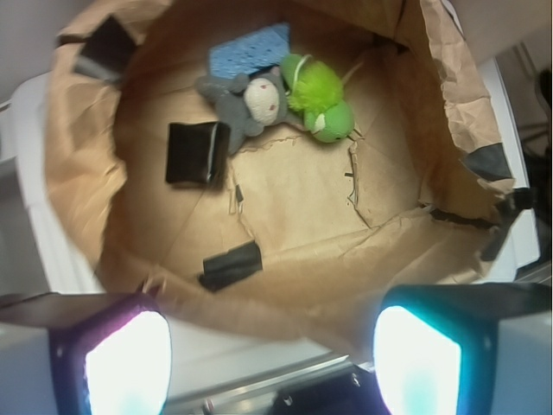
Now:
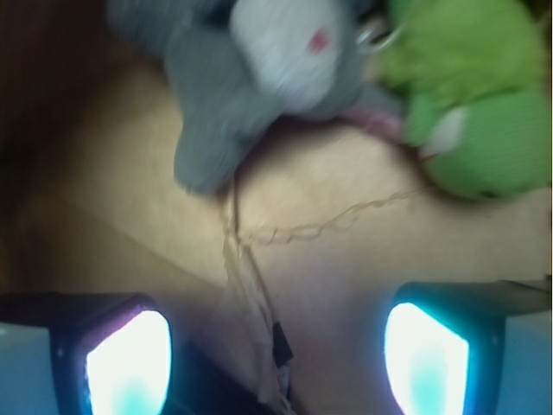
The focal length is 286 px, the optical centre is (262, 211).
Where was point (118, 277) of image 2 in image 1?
[137, 188]
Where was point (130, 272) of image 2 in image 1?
[143, 185]
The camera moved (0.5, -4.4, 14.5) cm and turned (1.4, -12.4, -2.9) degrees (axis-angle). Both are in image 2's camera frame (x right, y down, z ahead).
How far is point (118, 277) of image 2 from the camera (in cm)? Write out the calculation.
In image 1: (137, 188)
Lens distortion: small
Corrected for the turn = (137, 188) rotated by (-1.4, 12.4, 2.9) degrees = (206, 192)
Parallax in x = 206 - 118 = 88 px
Pixels from centre = 206 - 262 = -56 px
Depth = (focal length × move right - pixels from centre × move ahead) / parallax = (286 × 0.5 - (-56) × 14.5) / 88 = (143 - (-812)) / 88 = 955 / 88 = 10.9 cm
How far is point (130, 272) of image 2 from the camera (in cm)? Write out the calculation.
In image 1: (143, 185)
Lens distortion: small
Corrected for the turn = (143, 185) rotated by (-1.4, 12.4, 2.9) degrees = (212, 189)
Parallax in y = 189 - 272 = -83 px
Pixels from centre = 189 - 211 = -22 px
Depth = (focal length × move down - pixels from centre × move ahead) / parallax = (286 × (-4.4) - (-22) × 14.5) / (-83) = (-1258.4 - (-319)) / (-83) = -939.4 / (-83) = 11.3 cm
